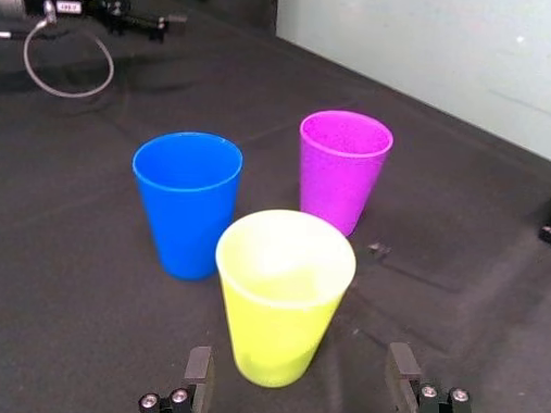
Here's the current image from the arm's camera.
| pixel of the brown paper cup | Brown paper cup not found |
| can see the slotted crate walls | No |
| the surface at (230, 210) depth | 26.5 cm |
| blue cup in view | Yes |
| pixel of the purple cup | (343, 169) |
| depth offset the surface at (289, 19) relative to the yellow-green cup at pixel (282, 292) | 82.9 cm |
